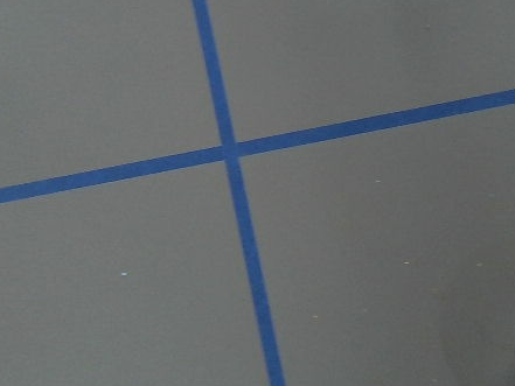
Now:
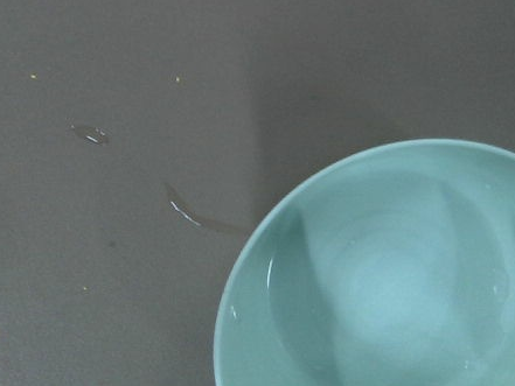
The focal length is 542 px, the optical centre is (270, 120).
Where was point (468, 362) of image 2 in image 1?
out of view
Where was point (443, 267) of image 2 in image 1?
out of view
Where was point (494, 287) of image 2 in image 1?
out of view
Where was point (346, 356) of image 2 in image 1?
out of view
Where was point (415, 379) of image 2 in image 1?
out of view
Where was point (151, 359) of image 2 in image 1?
out of view
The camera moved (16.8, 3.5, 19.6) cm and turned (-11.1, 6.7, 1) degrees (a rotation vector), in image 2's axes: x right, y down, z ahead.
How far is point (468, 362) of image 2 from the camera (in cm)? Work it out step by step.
Same point in image 1: out of view, so can't triangulate
Depth: about 20.3 cm
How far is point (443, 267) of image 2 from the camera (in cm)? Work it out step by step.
Same point in image 1: out of view, so can't triangulate
Depth: about 20.2 cm
